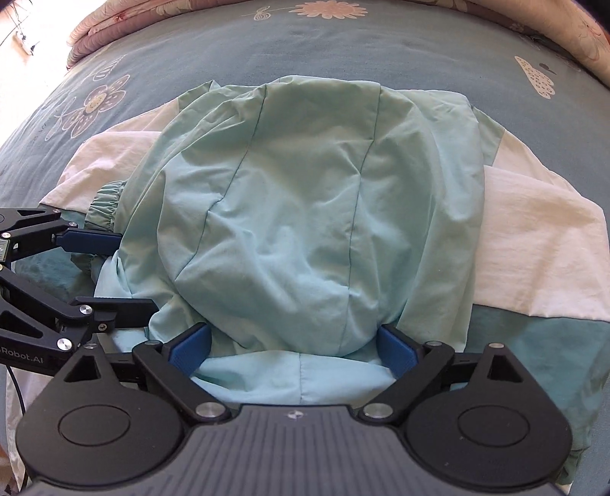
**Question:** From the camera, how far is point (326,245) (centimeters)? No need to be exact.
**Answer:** 14 centimeters

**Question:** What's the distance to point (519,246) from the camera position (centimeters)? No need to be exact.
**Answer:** 14 centimeters

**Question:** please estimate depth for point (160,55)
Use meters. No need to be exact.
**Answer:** 0.39 meters

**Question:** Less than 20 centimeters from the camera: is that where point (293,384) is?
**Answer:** Yep

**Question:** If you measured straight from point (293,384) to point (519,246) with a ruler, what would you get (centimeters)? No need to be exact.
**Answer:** 16 centimeters

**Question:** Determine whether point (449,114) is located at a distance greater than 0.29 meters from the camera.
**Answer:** Nope

